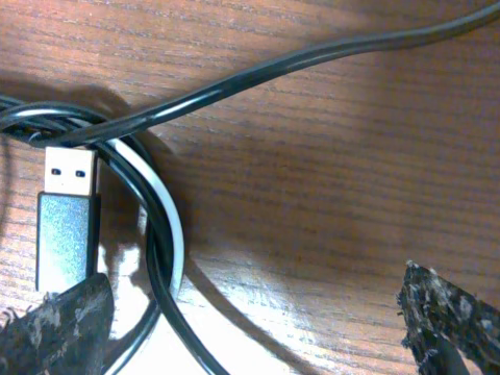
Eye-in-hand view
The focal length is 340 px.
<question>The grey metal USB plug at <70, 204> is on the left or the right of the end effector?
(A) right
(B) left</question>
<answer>(B)</answer>
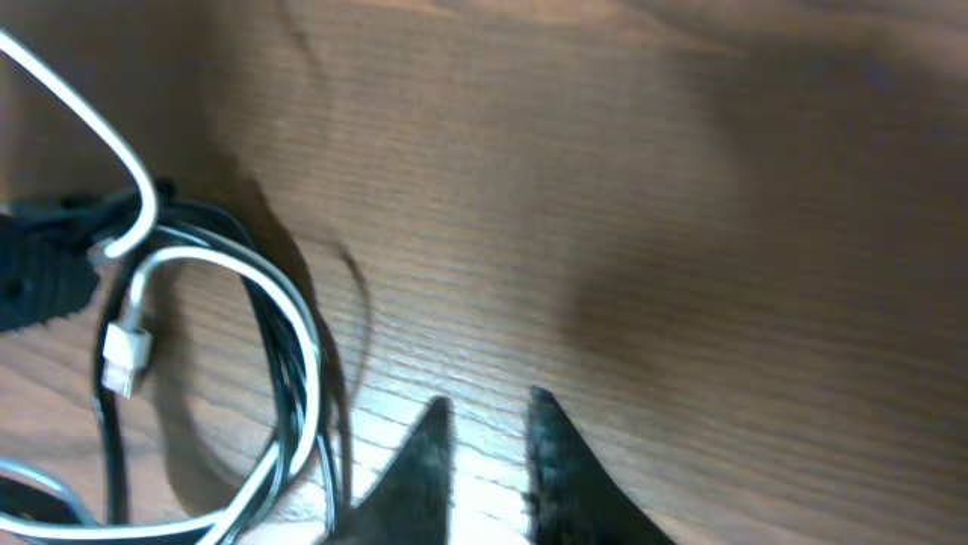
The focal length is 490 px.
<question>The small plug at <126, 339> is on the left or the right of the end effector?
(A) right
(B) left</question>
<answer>(B)</answer>
